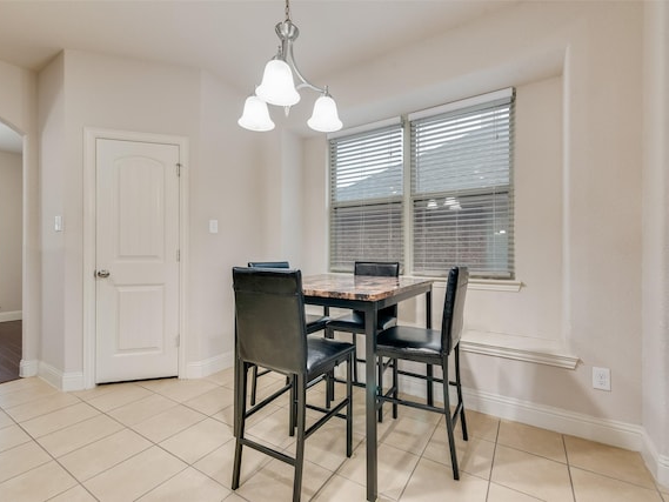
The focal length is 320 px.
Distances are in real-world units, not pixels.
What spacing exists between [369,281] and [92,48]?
290 cm

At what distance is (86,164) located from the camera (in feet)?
8.82

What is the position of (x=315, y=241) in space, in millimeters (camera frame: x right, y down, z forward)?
(-193, -101, 3453)

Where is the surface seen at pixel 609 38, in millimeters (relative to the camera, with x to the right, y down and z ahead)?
(1582, -1220, 1741)

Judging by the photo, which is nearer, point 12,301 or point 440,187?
point 440,187

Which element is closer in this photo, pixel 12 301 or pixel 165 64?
pixel 165 64

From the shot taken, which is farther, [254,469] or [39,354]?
[39,354]

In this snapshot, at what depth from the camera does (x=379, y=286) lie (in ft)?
5.77

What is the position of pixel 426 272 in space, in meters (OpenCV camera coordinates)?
(0.81, 0.19, 2.74)

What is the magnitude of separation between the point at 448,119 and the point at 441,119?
61 mm

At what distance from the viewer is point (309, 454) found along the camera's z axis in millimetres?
1742

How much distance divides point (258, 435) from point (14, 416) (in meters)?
1.73

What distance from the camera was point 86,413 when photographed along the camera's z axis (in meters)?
2.28

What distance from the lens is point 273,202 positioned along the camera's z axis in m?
3.32

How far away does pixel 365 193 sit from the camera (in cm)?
314

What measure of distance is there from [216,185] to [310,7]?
5.40ft

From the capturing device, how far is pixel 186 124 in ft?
9.48

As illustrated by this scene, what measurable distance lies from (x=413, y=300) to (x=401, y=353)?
3.49ft

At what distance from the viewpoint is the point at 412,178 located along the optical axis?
9.31 feet

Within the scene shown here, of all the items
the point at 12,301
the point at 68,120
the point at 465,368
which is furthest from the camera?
the point at 12,301

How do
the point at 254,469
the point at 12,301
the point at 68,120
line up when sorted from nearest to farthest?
the point at 254,469 < the point at 68,120 < the point at 12,301

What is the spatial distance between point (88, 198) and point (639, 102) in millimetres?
3844

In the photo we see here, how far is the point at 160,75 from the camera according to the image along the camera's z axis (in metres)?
2.83
